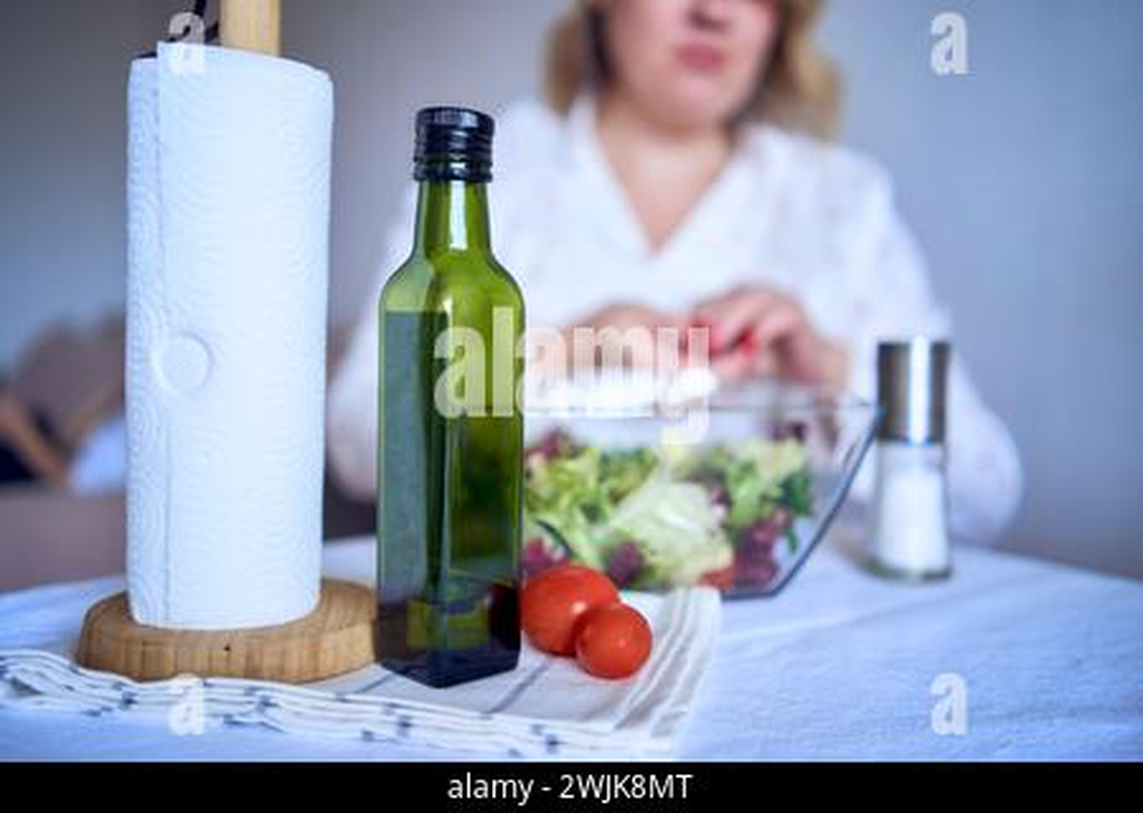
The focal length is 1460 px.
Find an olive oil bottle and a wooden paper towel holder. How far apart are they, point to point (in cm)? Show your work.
Olive oil bottle: at (450, 423), depth ~ 54.1 cm
Wooden paper towel holder: at (237, 649), depth ~ 53.9 cm
Gap in the image plane ~ 11.5 cm
Depth gap = 54.1 - 53.9 = 0.2 cm
Distance = sqrt(gap in the image plane**2 + depth gap**2) = sqrt(11.5**2 + 0.2**2) = 11.5 cm
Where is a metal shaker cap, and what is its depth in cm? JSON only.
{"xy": [913, 389], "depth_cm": 76.4}
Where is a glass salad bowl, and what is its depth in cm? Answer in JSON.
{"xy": [692, 486], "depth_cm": 70.1}
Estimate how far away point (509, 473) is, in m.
0.56
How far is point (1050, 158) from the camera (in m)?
1.03
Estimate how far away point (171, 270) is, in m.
0.54
